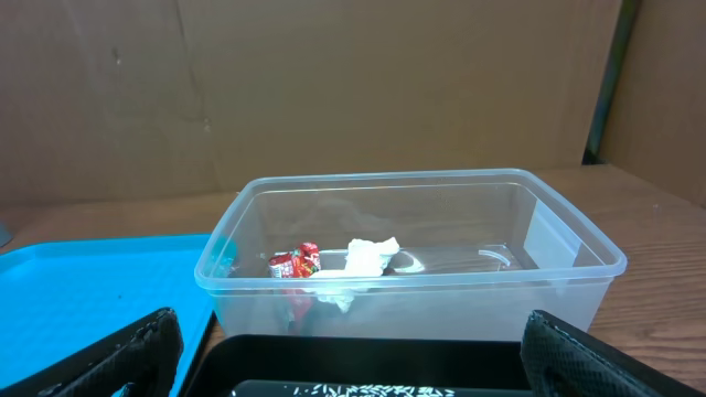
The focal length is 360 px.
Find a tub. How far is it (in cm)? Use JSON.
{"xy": [463, 276], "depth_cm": 23.8}
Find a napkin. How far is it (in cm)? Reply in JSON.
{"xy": [370, 256], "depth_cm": 37.3}
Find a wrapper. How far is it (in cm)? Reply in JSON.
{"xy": [296, 263], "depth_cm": 38.5}
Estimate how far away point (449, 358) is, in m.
0.25
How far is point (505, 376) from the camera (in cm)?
24.5
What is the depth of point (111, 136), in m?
0.56
